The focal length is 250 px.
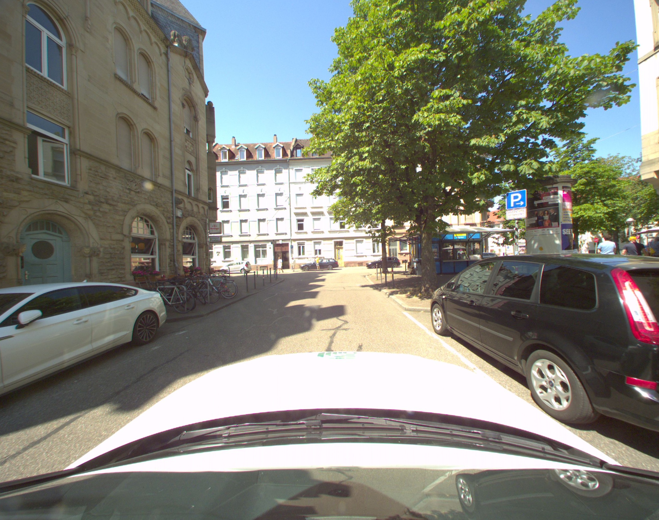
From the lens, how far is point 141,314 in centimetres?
506

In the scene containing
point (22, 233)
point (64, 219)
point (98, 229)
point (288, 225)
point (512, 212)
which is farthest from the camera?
point (288, 225)

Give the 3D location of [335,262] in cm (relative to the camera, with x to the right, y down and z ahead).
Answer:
(22, 55, 3048)

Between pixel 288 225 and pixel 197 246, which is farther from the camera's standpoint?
pixel 288 225

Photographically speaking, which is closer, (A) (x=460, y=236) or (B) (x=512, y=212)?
(B) (x=512, y=212)

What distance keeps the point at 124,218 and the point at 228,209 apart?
2663cm

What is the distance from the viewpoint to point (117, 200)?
981cm

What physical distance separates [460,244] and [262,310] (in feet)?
45.0

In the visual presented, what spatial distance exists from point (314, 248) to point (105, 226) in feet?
88.2

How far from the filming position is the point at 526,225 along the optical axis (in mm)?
9701

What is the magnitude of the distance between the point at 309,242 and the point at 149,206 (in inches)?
961

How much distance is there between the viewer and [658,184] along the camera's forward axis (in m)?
9.94

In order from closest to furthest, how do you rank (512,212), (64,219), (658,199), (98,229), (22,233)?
(512,212), (22,233), (64,219), (98,229), (658,199)

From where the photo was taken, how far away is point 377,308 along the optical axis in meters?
7.60

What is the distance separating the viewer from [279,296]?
10463 millimetres

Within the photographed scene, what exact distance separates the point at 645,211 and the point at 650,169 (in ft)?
42.2

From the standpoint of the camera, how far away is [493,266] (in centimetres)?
348

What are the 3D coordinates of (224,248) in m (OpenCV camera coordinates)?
(-15.90, -1.38, 35.77)

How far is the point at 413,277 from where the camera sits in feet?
49.4

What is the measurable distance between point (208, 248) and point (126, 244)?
21.6ft

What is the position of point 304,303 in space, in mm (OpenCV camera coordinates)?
(-1025, 1553, 8565)

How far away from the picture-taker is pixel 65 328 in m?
3.52

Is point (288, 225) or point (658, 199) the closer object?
point (658, 199)
